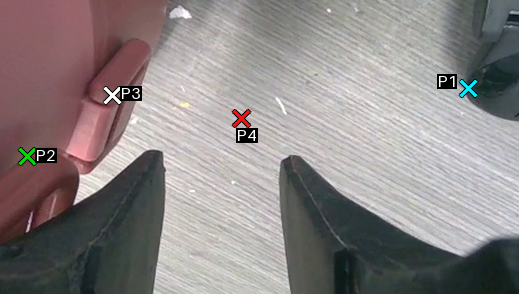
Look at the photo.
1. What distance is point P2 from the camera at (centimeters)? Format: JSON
{"estimate_cm": 9.1}
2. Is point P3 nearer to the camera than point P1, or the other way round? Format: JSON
{"estimate": "point P3"}
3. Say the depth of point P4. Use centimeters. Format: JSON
{"estimate_cm": 24.4}
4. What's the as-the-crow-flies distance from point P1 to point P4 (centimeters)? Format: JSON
{"estimate_cm": 10.3}
